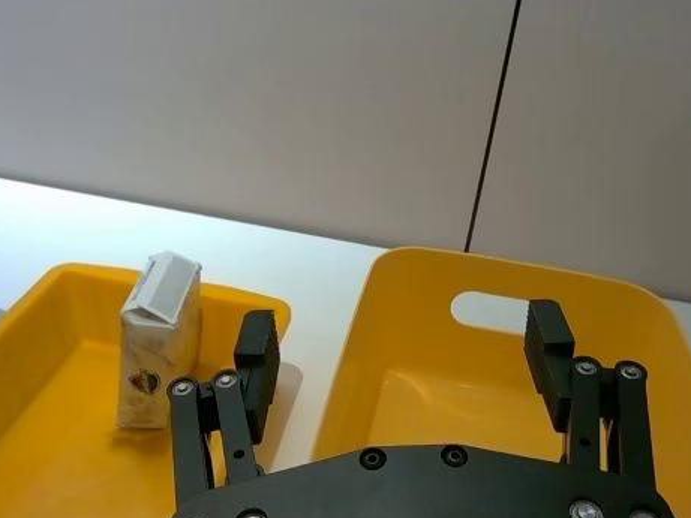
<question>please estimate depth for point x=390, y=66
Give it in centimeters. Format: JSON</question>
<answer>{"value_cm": 49.2}</answer>
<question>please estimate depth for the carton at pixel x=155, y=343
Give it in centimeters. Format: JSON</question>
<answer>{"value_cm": 34.6}</answer>
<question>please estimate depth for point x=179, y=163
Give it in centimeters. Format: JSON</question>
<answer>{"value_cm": 60.5}</answer>
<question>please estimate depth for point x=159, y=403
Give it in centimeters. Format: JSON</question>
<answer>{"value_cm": 39.1}</answer>
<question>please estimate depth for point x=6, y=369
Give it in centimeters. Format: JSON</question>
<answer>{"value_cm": 39.5}</answer>
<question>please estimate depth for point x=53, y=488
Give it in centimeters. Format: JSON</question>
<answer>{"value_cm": 37.3}</answer>
